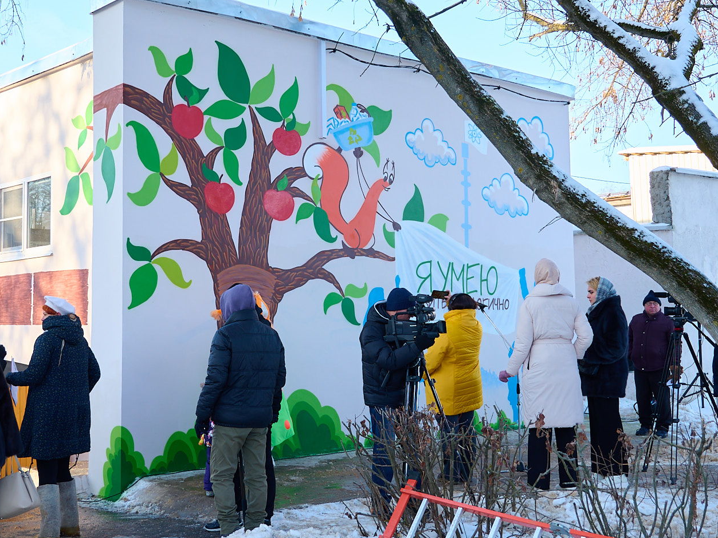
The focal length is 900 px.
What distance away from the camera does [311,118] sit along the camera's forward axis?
928 centimetres

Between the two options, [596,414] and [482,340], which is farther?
[482,340]

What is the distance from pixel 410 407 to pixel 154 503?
2.41m

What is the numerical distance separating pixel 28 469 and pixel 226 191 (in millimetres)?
3219

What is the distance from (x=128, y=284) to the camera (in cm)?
761

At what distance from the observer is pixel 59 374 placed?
19.7ft

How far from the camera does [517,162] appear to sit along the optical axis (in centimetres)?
609

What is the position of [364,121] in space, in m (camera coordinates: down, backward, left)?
(-1.61, -9.78, -0.06)

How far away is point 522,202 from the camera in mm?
11860

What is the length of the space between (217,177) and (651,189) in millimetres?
9170

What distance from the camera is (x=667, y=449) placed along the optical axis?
27.3 feet

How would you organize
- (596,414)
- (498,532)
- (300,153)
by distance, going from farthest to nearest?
1. (300,153)
2. (596,414)
3. (498,532)

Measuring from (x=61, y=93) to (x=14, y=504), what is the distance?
208 inches

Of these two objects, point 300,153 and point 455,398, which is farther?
point 300,153

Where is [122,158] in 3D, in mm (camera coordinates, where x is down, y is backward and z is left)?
(-956, -7662, 2052)

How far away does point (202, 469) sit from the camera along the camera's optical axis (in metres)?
8.14

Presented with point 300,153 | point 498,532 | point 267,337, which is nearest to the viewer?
point 498,532

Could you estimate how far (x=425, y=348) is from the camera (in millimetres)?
6169

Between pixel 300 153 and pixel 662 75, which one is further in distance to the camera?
pixel 300 153

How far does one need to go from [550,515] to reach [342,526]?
1.33 meters

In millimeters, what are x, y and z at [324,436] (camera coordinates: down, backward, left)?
(1715, -9308, 367)

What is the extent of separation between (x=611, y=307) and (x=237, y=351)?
3.41 m

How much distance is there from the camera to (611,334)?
299 inches
